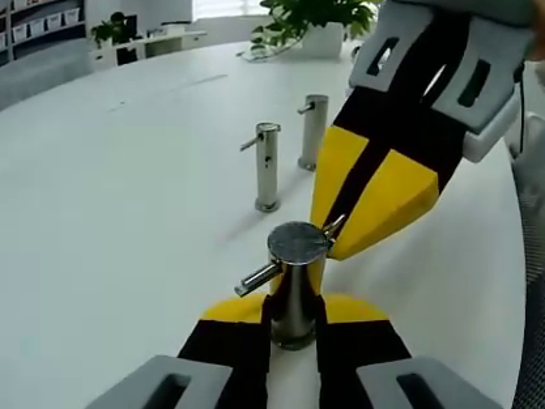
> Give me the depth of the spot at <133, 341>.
~11.6 centimeters
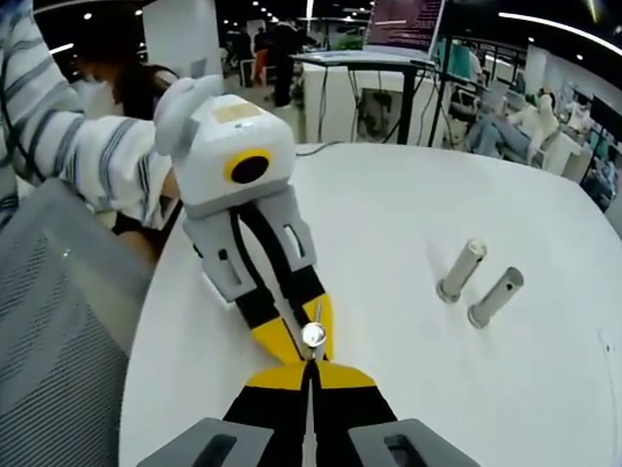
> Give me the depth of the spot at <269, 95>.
~326.1 centimeters
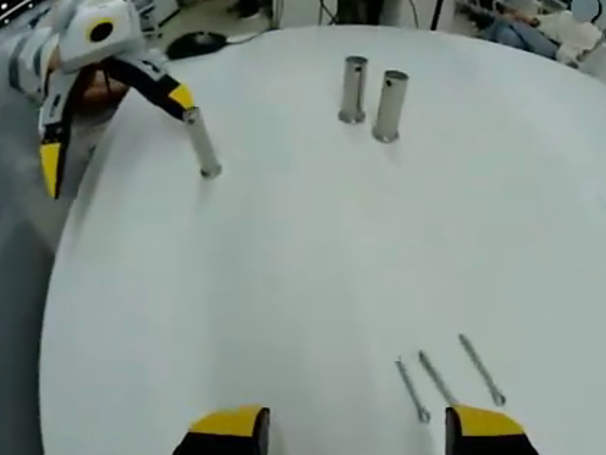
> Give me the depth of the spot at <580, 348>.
~13.8 centimeters
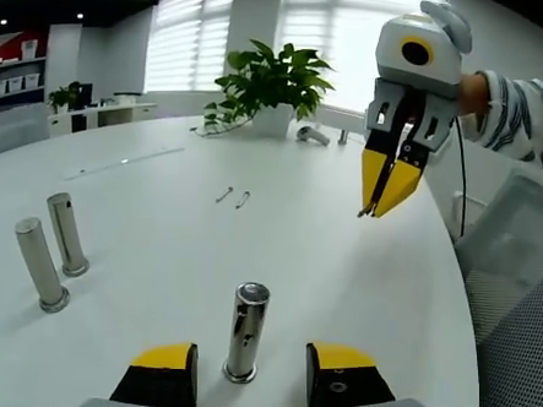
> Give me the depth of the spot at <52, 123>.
~185.9 centimeters
